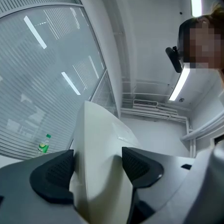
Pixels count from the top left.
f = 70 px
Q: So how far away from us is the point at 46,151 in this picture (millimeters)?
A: 321 mm
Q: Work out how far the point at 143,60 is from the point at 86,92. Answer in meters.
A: 2.035 m
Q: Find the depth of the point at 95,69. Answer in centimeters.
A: 95.1 cm
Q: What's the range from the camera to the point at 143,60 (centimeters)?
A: 186.3 cm
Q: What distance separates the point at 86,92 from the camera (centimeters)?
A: 83.2 cm
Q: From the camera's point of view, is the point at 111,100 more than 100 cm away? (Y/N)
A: Y
